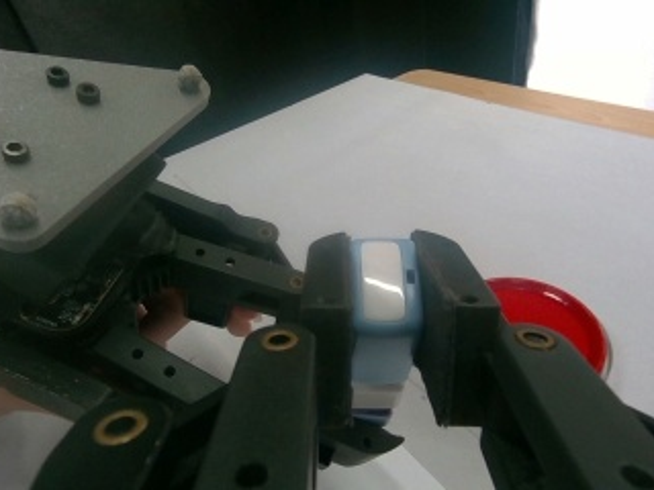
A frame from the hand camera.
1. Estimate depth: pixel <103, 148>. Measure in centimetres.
about 8.9 cm
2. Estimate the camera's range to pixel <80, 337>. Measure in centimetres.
about 11.9 cm
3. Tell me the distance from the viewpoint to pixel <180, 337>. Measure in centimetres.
about 26.9 cm
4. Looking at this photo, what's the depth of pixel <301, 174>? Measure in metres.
about 0.402 m
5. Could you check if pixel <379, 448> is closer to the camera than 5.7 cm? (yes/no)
no
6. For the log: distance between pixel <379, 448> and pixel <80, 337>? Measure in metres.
about 0.088 m
